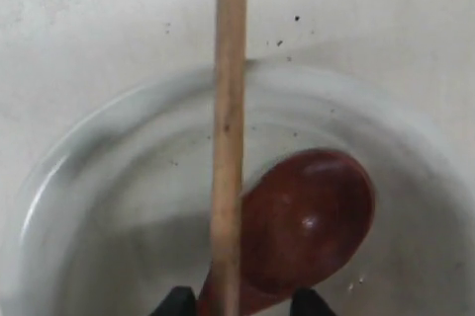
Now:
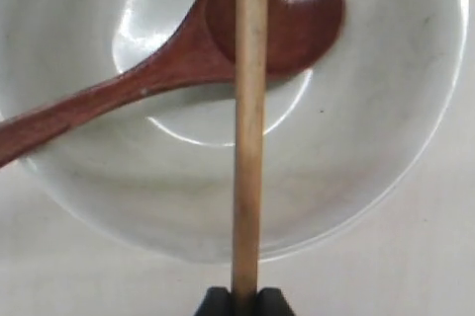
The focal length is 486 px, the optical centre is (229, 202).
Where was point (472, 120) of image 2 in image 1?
out of view
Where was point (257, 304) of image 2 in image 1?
on the gripper
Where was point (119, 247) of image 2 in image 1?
out of view
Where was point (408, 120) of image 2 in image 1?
out of view
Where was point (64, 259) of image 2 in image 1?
out of view
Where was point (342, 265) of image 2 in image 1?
out of view
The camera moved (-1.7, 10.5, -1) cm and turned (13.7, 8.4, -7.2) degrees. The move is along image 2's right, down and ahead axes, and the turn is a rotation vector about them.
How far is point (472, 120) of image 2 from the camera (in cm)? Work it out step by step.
Match in image 1: out of view, so can't triangulate
Depth by eye: about 19.2 cm
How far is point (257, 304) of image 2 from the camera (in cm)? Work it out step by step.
Match in image 1: it moves with the camera, so can't triangulate
Depth by eye: about 10.6 cm
